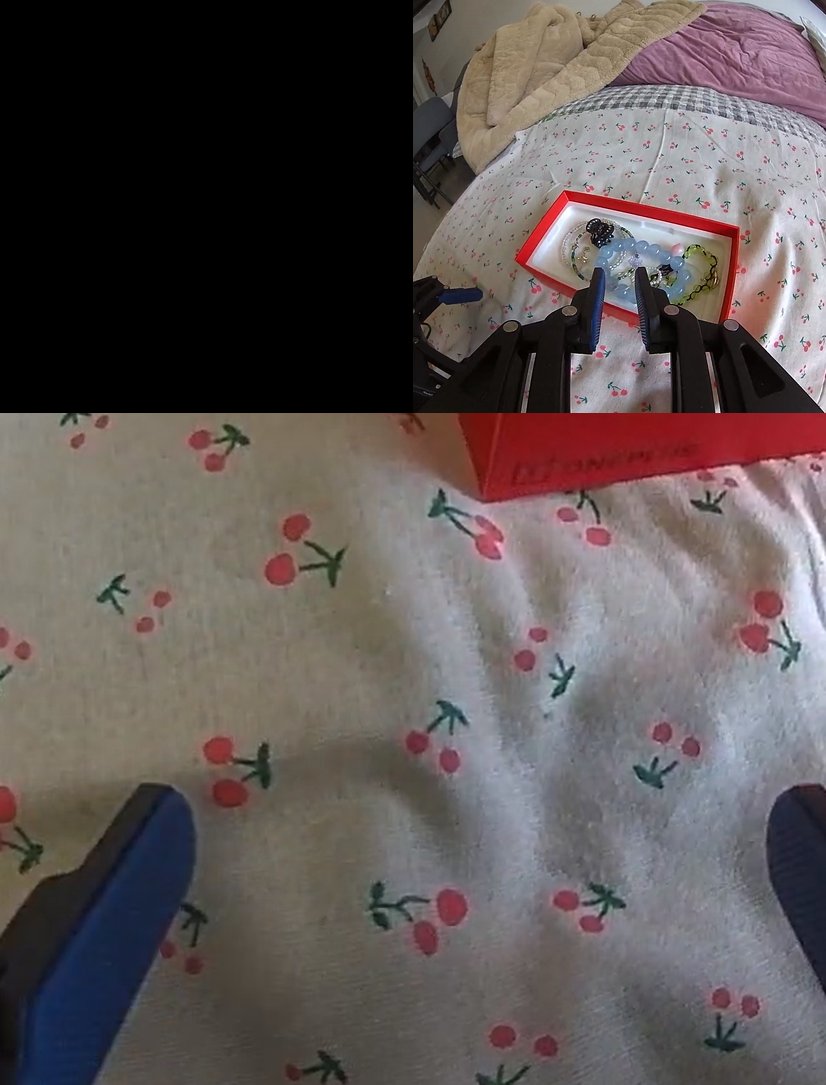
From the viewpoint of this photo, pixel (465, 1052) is twelve centimetres away.
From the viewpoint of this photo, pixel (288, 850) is thirteen centimetres away.
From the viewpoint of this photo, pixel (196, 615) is fourteen centimetres away.
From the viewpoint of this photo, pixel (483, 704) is fourteen centimetres away.
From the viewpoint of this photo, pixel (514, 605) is fifteen centimetres away.
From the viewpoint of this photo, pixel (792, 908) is ten centimetres away.
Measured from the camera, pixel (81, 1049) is eight centimetres away.
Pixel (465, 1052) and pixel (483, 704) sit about six centimetres from each other.
